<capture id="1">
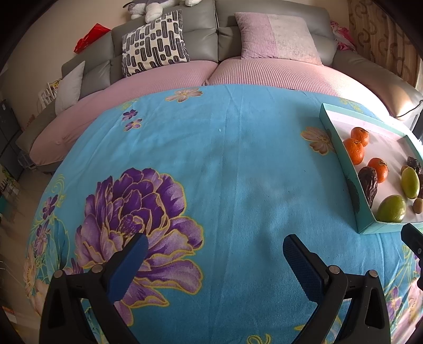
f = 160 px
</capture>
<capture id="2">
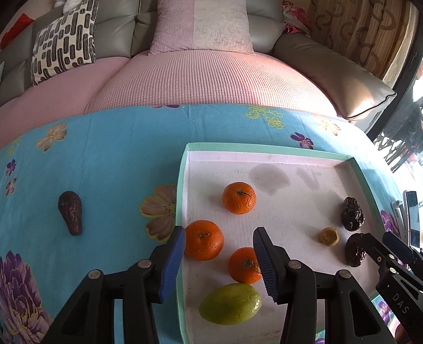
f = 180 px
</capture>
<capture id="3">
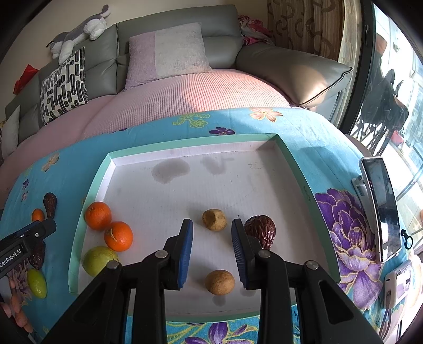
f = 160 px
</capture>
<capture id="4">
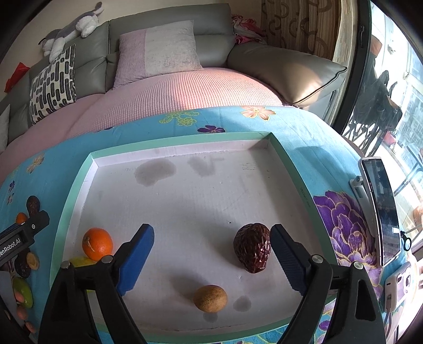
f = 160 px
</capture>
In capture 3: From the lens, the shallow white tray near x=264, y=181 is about twenty-two centimetres away.
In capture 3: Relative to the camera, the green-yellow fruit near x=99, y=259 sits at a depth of twelve centimetres.
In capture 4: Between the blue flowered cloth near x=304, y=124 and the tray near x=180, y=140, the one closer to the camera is the tray.
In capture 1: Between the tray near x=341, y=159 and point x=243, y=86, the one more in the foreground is the tray near x=341, y=159.
